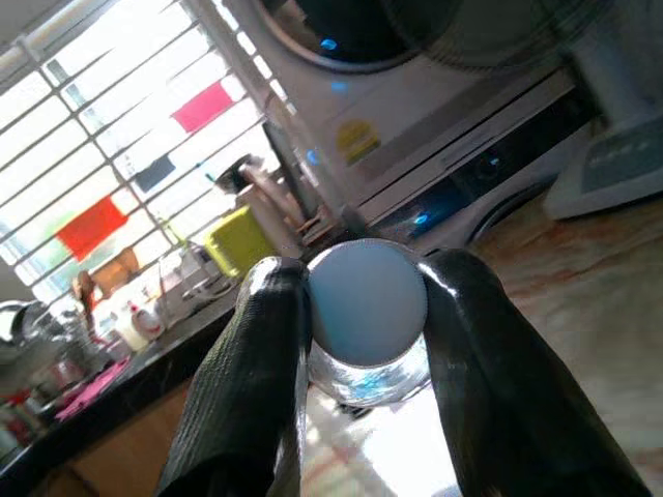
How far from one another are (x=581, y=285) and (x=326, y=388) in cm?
39.7

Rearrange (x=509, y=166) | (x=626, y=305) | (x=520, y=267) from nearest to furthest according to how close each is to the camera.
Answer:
(x=626, y=305) < (x=520, y=267) < (x=509, y=166)

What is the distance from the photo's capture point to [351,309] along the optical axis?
9.0 cm

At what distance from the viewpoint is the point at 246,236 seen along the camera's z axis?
1132 millimetres

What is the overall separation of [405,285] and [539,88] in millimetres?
879

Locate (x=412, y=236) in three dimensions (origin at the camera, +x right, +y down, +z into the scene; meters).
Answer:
(0.170, -0.020, 0.904)

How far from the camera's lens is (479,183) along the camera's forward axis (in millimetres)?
858

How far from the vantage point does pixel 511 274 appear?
0.525 metres

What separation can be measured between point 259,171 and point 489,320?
1.131 m

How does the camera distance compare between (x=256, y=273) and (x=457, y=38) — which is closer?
(x=256, y=273)

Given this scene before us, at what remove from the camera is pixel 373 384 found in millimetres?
102

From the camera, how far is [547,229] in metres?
0.588

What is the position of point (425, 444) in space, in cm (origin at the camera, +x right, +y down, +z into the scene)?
(7.5, 16.2, 34.1)

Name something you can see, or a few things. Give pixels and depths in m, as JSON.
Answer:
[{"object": "small bottle", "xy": [368, 311], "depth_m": 0.089}]

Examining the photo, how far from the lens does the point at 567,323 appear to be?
0.376 m

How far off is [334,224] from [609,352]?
2.705 feet

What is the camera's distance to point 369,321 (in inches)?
3.49

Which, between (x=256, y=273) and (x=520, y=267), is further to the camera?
(x=520, y=267)
